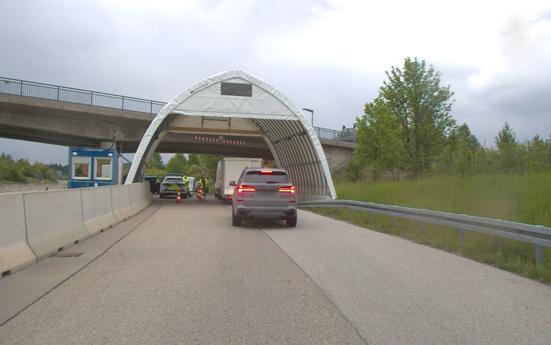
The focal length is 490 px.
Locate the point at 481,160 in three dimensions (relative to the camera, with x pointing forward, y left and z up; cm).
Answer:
(2592, -1083, 63)

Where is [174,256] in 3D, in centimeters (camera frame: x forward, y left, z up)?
(924, 189, -149)

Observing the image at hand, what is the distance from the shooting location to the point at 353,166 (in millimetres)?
45991

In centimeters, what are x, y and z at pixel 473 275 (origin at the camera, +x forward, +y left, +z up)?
(767, -307, -153)

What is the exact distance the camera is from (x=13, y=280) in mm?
7075

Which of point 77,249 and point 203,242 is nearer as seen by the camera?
point 77,249

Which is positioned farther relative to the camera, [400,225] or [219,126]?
[219,126]

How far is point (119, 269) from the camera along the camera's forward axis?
8.01 meters

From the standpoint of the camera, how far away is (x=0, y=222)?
24.8ft

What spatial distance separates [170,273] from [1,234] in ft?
8.60

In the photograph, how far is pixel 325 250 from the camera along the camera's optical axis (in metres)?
10.1

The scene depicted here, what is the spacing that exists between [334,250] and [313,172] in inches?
748

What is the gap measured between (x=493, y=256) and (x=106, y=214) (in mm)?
10483

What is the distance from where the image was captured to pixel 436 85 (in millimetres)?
41924

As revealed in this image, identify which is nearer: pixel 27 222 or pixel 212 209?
pixel 27 222

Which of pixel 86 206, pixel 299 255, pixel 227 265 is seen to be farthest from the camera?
pixel 86 206

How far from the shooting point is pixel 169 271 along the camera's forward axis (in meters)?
7.79

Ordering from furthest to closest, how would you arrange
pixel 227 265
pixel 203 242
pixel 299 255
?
pixel 203 242 > pixel 299 255 > pixel 227 265

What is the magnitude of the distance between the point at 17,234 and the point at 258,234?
6002mm

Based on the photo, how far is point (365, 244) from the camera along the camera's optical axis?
11.2m

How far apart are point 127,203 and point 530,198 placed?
13.1 meters

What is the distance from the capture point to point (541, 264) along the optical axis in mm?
7808

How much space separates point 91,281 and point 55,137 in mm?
40563
